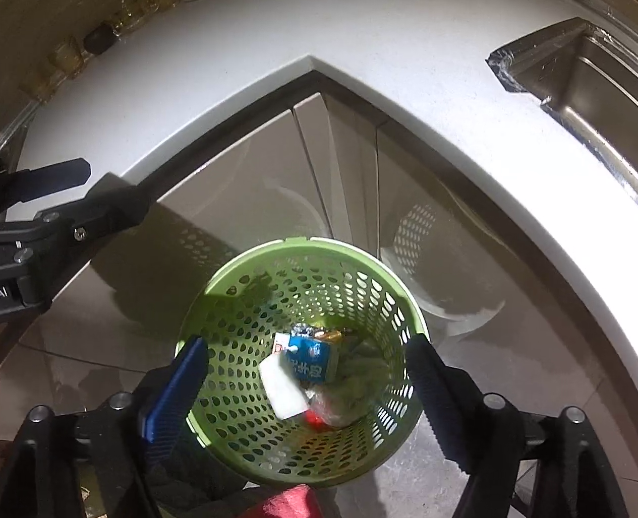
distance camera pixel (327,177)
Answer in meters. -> Pixel (327,177) sits about 0.406 m away.
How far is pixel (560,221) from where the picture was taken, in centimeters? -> 13.7 cm, roughly.
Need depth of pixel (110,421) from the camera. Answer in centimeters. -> I'd say 6.3 cm.
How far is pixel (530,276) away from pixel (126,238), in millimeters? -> Just about 353 mm.
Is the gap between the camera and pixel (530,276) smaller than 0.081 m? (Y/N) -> N
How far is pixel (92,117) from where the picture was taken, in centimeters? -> 28.4 cm, roughly.
